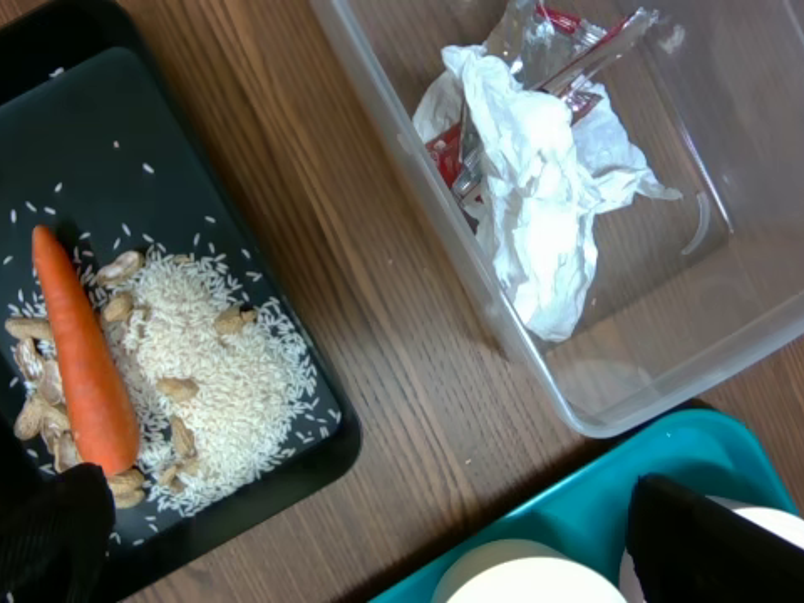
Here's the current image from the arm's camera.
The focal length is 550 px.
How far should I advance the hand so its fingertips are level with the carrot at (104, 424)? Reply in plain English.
The carrot is 15.1 cm ahead.
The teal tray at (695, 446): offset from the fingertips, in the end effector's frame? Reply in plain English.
Move 20.0 cm right, 15.5 cm down and 19.1 cm forward.
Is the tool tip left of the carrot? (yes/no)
No
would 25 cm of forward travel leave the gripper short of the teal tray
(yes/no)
No
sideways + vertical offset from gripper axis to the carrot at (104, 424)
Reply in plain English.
The alignment correction needed for the carrot at (104, 424) in the gripper's own frame is 13.7 cm left and 10.7 cm down.
